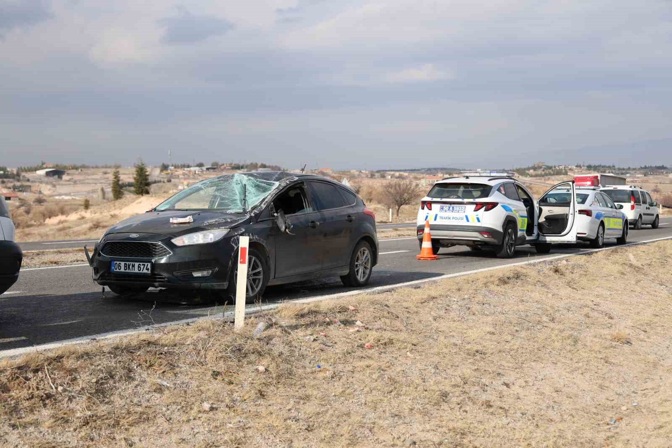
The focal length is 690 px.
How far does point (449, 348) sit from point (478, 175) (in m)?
8.86

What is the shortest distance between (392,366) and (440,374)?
1.61 feet

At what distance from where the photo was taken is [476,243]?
1545 cm

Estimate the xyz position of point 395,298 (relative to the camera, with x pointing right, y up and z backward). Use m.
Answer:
(0.80, -0.99, -9.22)

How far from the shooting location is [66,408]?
4695 mm

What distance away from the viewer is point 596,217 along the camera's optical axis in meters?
18.7

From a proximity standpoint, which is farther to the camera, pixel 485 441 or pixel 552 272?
pixel 552 272

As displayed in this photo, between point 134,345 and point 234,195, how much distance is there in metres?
3.56

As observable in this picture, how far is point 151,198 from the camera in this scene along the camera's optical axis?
7631 cm

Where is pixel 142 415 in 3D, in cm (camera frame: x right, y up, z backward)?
(-135, -134, -482)

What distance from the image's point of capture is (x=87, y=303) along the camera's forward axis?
8539 millimetres

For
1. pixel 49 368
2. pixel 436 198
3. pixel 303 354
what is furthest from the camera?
pixel 436 198

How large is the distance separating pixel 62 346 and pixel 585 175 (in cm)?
3452

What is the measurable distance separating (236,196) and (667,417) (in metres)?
5.56

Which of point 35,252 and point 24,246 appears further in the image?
point 24,246

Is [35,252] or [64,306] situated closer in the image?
[64,306]

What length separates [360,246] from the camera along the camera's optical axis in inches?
413

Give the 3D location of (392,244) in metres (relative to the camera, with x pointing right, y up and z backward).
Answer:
(1.71, -0.61, -20.64)

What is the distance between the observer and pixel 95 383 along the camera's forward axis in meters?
5.06

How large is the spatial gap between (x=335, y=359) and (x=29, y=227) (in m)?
74.3

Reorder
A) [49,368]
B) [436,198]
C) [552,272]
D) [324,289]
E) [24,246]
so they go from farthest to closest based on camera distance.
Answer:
[24,246], [436,198], [552,272], [324,289], [49,368]

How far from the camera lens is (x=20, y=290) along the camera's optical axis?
973cm

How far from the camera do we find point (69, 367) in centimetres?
515
